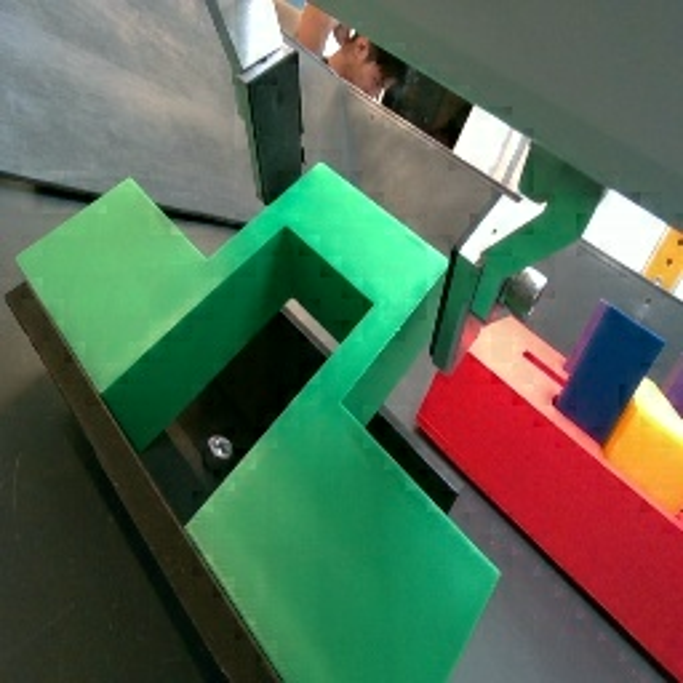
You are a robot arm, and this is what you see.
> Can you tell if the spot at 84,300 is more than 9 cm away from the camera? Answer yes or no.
Yes
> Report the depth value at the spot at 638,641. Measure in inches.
The camera is 8.5 in from the spot at 638,641.
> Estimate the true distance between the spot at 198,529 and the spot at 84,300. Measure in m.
Straight line: 0.071 m.
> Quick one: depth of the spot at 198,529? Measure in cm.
Depth: 10.2 cm.
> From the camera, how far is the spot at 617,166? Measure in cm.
Around 6.4 cm.
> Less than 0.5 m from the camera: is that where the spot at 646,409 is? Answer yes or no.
Yes
